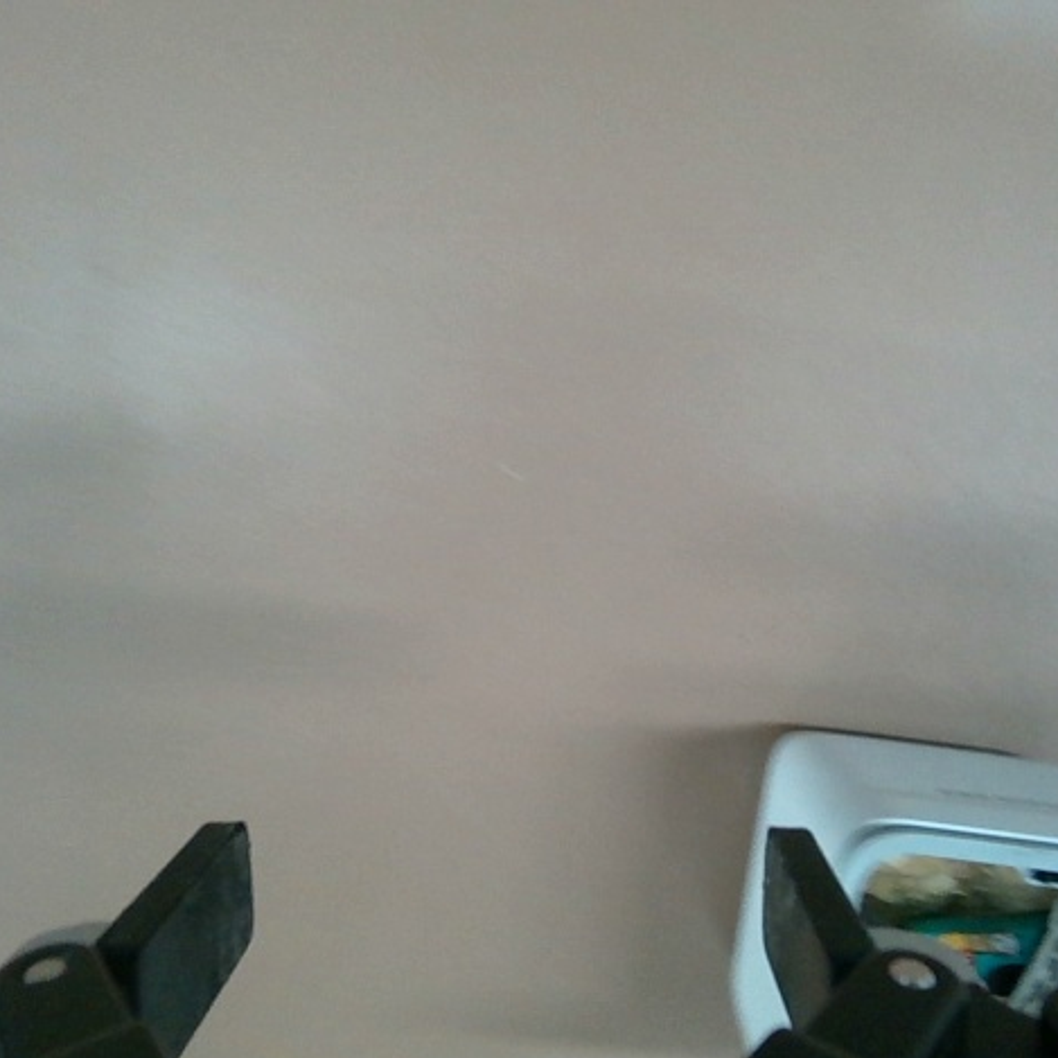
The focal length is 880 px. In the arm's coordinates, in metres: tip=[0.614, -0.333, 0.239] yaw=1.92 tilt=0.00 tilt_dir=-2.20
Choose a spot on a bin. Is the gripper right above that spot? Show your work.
Bin: at (878, 799)
Going straight down, the gripper lands at: (541, 642)
Gap right in the image ≈ 0.121 m
Gap up in the image ≈ -0.041 m
Image right, in the arm's axes = (cos(yaw), sin(yaw)) = (cos(1.92), sin(1.92)) = (-0.342, 0.940)
Image up, in the arm's axes = (-sin(yaw), cos(yaw)) = (-0.940, -0.342)
Move = gap right * image right + gap up * image up = 0.121 * (-0.342, 0.940) + (-0.041) * (-0.940, -0.342) = (-0.003, 0.128) m
New position = tip + move = (0.614, -0.333) + (-0.003, 0.128) = (0.611, -0.205) m
Length of the move = sqrt((-0.003)^2 + 0.128^2) = 0.128 m
Lined up (within 0.02 m)? 0.128 >= 0.02, so no
